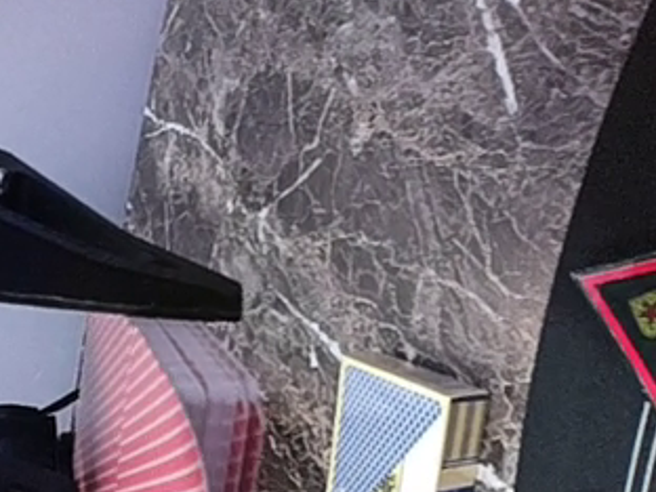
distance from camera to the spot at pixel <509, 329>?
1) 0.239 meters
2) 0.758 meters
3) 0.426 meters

1) 0.239 meters

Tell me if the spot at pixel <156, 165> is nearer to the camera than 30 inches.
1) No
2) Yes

2) Yes

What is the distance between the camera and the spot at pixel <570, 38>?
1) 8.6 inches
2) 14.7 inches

1) 8.6 inches

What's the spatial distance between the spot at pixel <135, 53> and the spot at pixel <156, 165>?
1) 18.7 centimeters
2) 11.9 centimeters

2) 11.9 centimeters

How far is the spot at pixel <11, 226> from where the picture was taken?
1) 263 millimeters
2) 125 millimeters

2) 125 millimeters

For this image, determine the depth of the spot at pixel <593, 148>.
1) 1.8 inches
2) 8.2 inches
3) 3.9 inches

2) 8.2 inches

